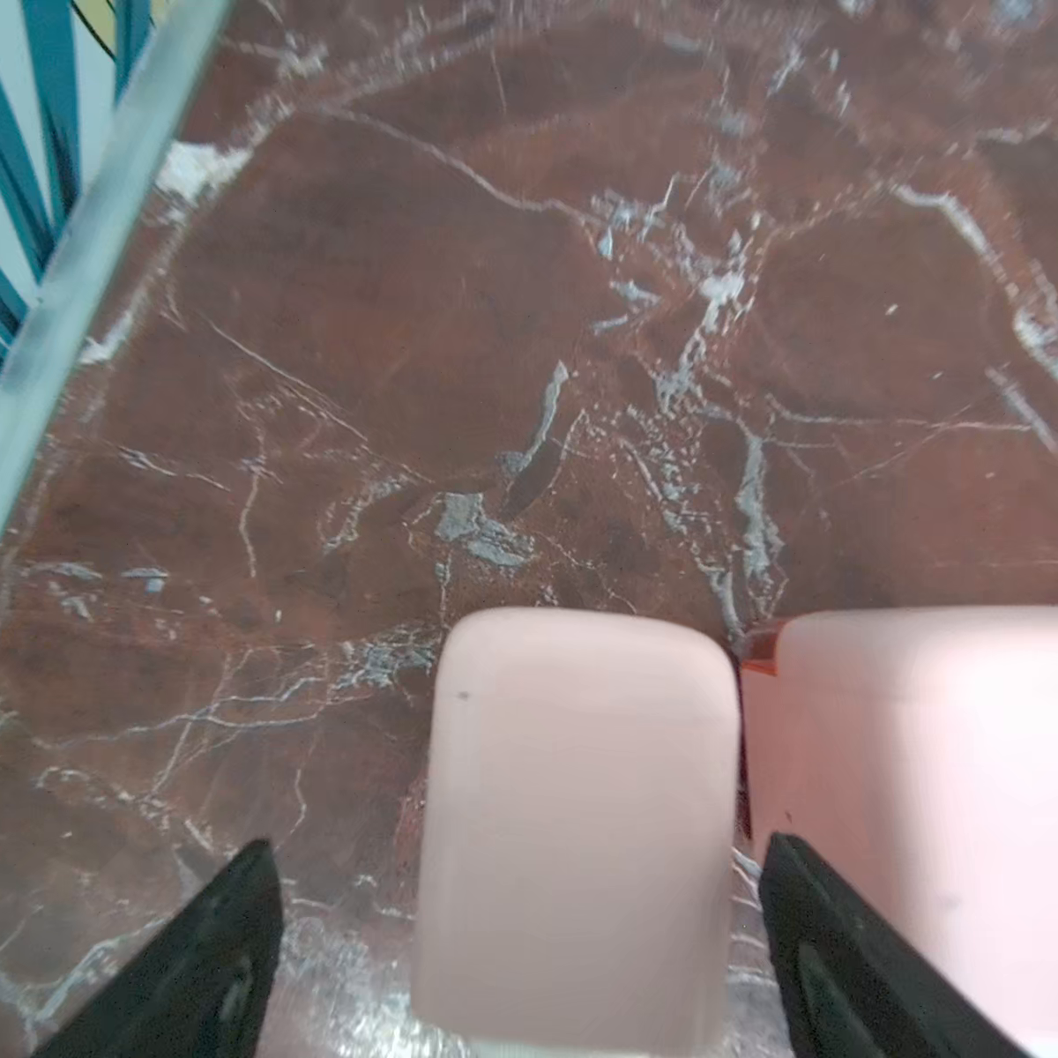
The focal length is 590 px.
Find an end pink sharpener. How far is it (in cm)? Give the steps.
Pixel: (577, 733)
Edges: (422, 819), (734, 843)
Apparent span = √((734 − 422)² + (843 − 819)²) = 313 px
True span ≈ 5.2 cm
Distance = focal length × true span ÷ apparent span = 590 × 5.2 ÷ 313 = 9.8 cm
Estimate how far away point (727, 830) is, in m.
0.099
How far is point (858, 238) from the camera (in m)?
0.198
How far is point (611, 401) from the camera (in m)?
0.189
